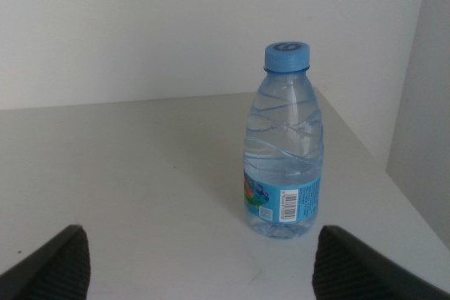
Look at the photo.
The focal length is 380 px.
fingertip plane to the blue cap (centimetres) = 17.3
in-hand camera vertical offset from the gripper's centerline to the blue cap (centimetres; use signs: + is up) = 4.2
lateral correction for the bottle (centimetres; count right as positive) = 7.3
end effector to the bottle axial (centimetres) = 18.1
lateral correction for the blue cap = right
